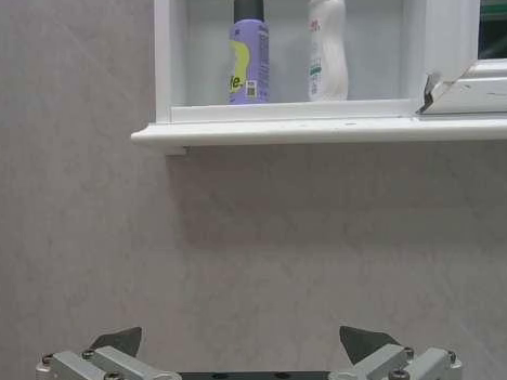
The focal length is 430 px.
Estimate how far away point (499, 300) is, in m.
0.53
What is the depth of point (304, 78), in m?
0.54
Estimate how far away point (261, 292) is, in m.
0.57
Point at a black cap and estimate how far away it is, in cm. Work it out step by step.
Position in the image: (247, 4)
Edge pixels: (234, 8), (263, 8)
Span in pixels = 263 − 234 = 29 px
True span ≈ 3.2 cm
Depth = focal length × true span / span in pixels = 430 × 3.2 / 29 = 47.4 cm
